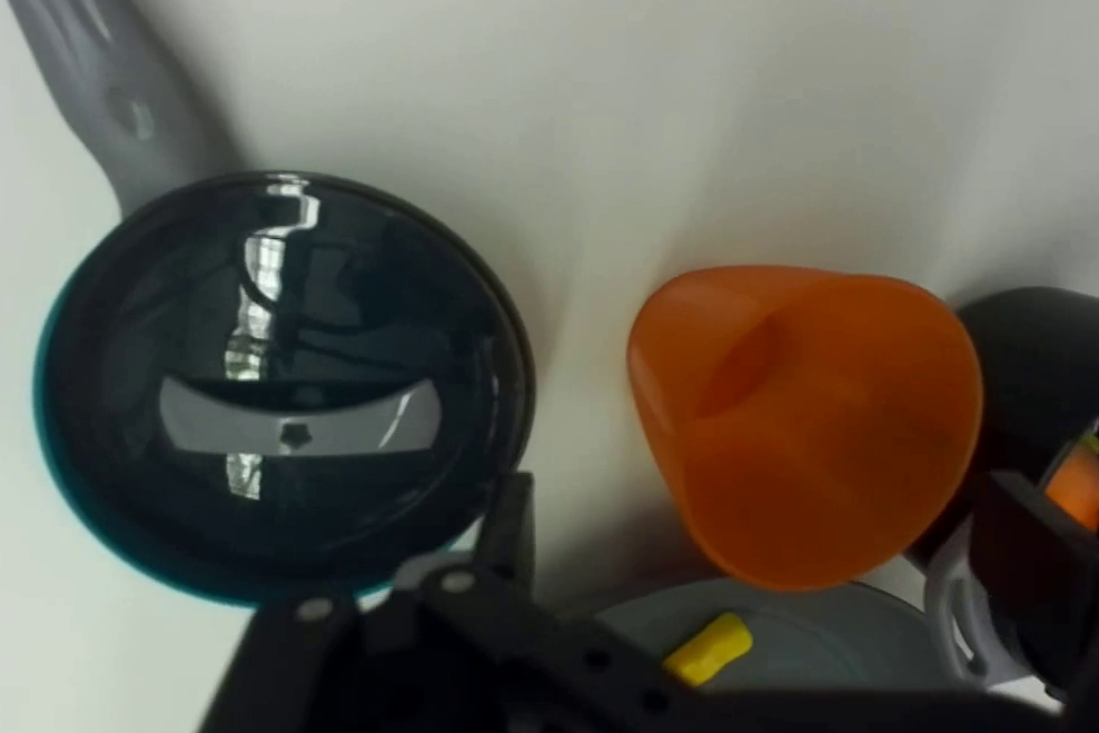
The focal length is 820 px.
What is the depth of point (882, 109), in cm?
25.0
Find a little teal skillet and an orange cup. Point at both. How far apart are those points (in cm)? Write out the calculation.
Little teal skillet: pixel (285, 377), depth ~ 20.4 cm
Orange cup: pixel (804, 368), depth ~ 25.3 cm
Difference across the image ~ 14.3 cm
Depth difference = 25.3 - 20.4 = 4.9 cm
Straight-line distance = sqrt(difference across the image**2 + depth difference**2) = sqrt(14.3**2 + 4.9**2) = 15.1 cm
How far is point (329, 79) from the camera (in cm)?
20.9
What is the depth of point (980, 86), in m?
0.256
